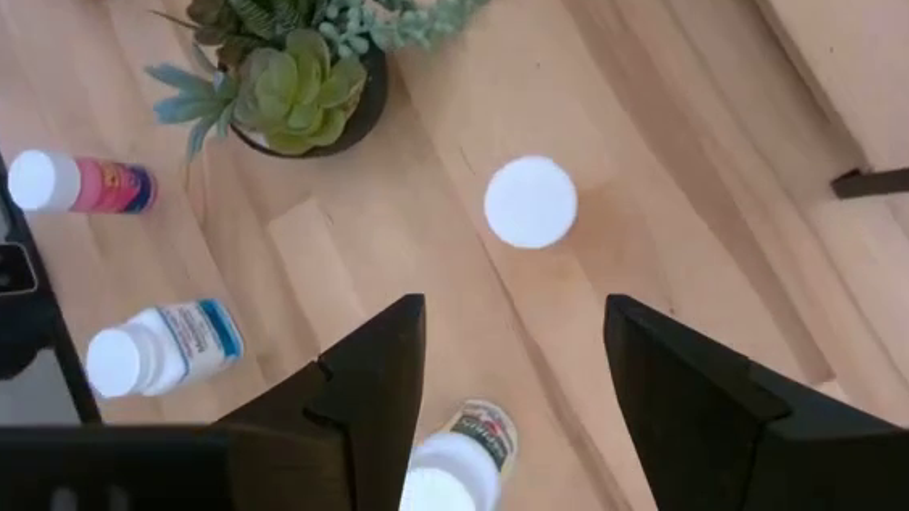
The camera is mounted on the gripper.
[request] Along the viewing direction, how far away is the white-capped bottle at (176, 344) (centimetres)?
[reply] 32 cm
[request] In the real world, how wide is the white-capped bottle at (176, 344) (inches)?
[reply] 2 in
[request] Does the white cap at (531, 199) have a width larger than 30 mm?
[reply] Yes
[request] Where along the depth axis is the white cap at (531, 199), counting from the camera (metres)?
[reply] 0.25 m
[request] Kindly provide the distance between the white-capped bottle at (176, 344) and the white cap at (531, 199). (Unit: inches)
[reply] 9 in
